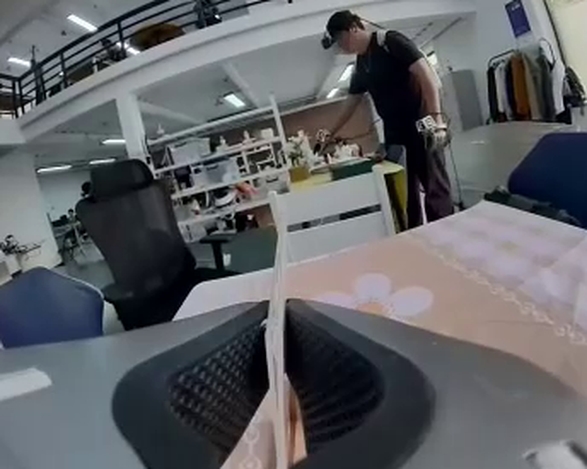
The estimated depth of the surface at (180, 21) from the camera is 287 centimeters.
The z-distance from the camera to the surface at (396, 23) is 273 centimeters.
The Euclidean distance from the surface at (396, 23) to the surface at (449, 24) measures 137 centimeters.
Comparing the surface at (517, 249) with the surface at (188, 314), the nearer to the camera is the surface at (517, 249).
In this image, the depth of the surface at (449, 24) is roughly 307 centimeters.
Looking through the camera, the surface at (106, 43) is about 285 centimeters away.
